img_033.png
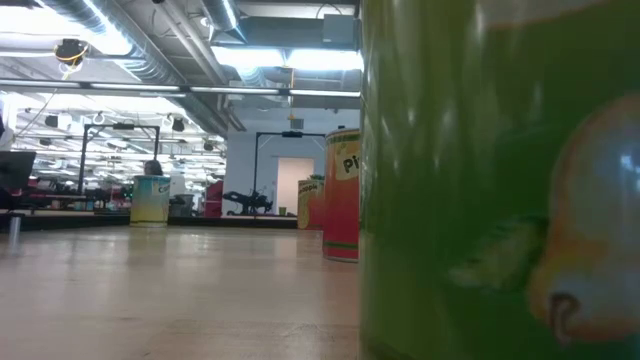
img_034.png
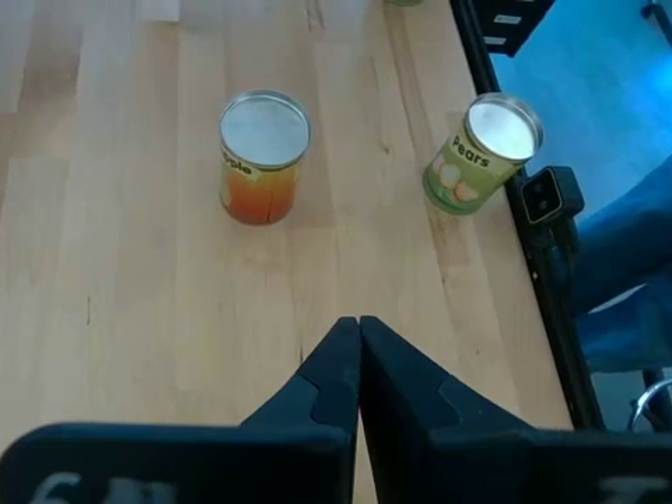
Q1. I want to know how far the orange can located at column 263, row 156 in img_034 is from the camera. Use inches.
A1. Roughly 12.6in.

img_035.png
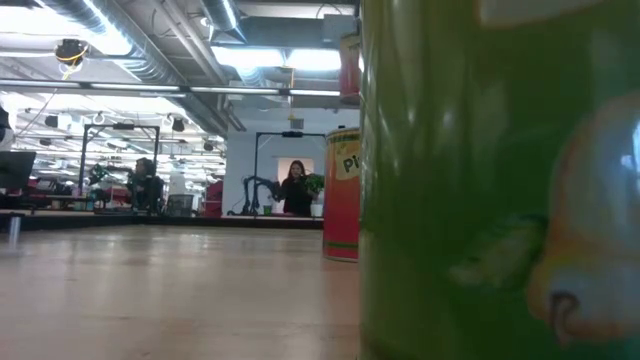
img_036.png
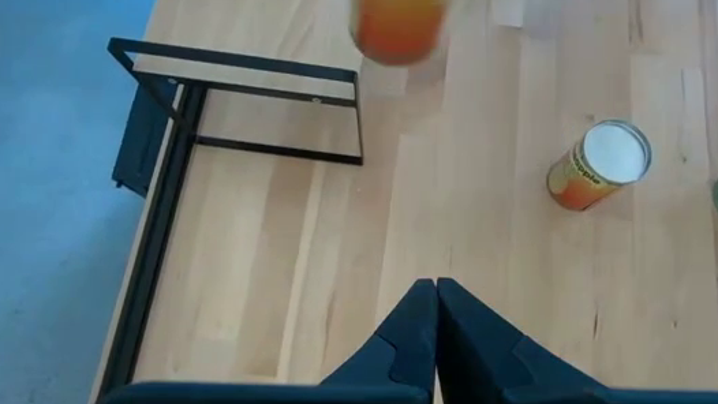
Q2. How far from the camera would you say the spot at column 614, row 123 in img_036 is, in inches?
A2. Roughly 16.7in.

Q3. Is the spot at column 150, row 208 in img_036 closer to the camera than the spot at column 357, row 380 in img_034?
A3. Nope.

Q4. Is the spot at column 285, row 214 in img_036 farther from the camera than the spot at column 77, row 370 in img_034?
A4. Yep.

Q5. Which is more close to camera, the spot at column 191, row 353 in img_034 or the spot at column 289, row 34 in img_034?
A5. The spot at column 191, row 353 in img_034.

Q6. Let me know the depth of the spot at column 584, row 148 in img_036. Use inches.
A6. Roughly 16.4in.

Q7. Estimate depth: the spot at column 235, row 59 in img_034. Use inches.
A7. Roughly 18.6in.

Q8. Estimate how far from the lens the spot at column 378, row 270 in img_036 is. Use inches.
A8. Roughly 19.1in.

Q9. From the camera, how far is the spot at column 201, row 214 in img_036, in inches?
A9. Roughly 20.2in.

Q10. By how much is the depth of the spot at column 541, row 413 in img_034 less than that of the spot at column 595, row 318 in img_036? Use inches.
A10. 2.5in.

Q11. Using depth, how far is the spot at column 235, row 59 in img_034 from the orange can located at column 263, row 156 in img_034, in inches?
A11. Roughly 8.2in.

